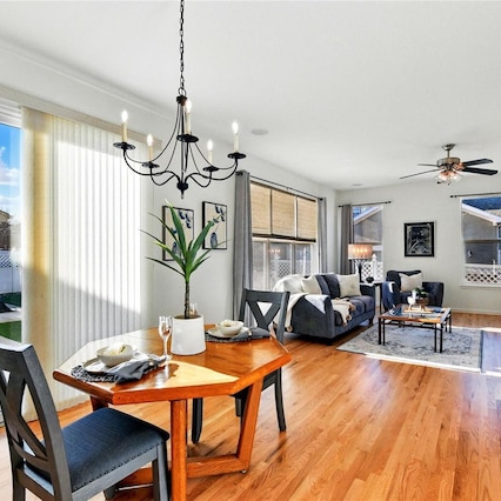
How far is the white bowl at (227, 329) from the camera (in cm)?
208.0
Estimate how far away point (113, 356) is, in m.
1.558
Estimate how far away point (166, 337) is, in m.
1.710
